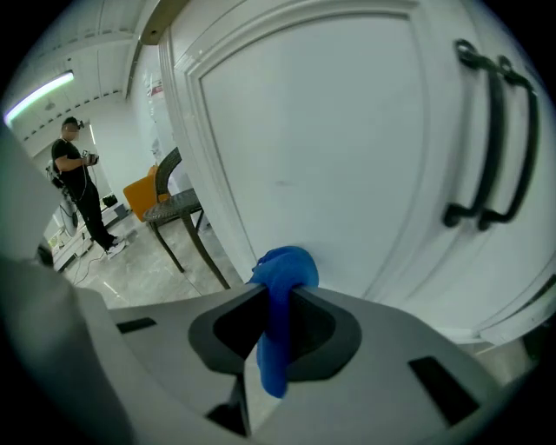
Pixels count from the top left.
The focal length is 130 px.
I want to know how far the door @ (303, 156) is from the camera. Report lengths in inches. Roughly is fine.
4
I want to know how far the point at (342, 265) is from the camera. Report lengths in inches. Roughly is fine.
6
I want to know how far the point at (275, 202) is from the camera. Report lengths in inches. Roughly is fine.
5
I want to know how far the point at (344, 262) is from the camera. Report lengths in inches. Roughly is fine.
5
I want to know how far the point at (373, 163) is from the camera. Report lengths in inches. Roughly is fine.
3
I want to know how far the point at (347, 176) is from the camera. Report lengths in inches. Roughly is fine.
3
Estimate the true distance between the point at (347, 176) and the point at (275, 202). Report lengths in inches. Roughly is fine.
3
